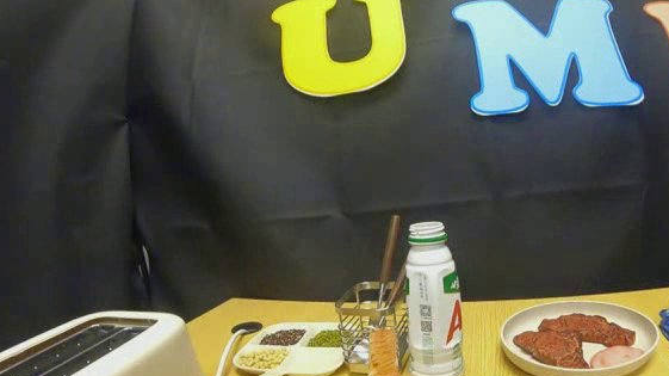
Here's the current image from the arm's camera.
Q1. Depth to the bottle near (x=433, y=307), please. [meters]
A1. 0.368 m

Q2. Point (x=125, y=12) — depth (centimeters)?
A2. 95.2 cm

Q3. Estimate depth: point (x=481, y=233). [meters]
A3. 0.708 m

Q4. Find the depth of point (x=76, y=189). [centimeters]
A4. 81.8 cm

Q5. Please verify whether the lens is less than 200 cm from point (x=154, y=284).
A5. yes

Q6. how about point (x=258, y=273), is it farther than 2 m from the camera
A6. no

